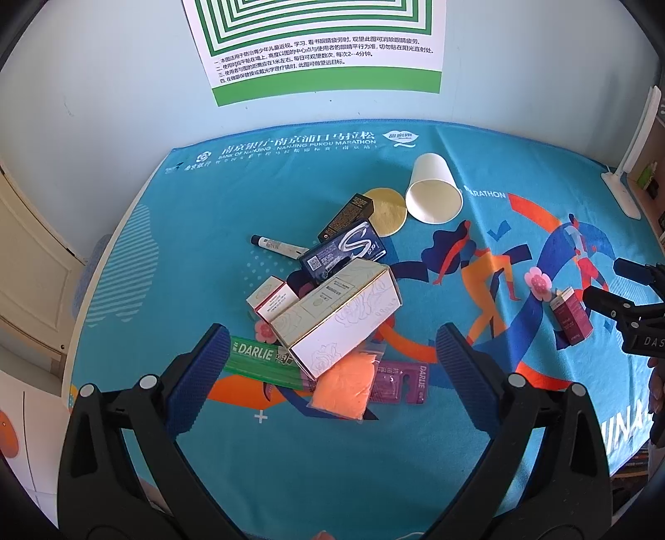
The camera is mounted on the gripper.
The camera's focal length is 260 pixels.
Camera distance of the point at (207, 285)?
Close to 311 mm.
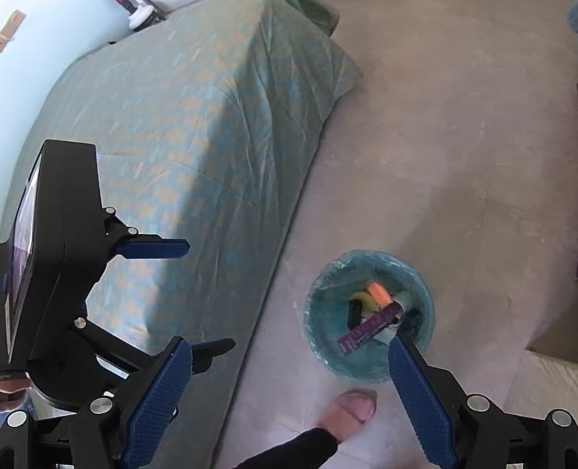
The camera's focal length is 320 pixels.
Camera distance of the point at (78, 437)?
Close to 54 mm.
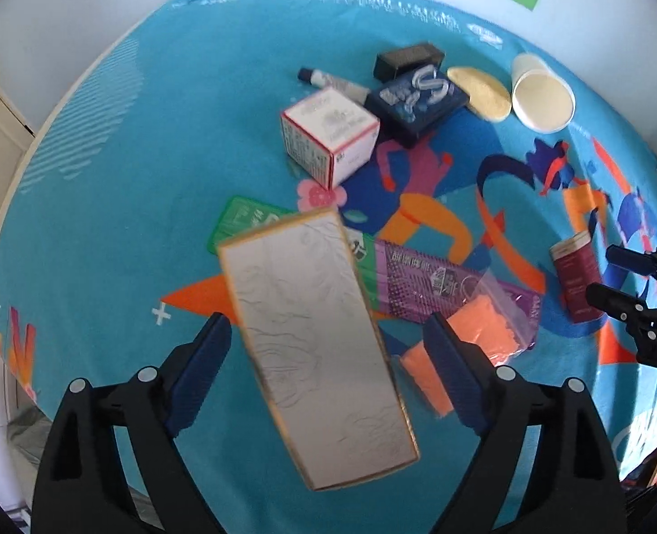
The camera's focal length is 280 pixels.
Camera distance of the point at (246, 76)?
Close to 202 mm.
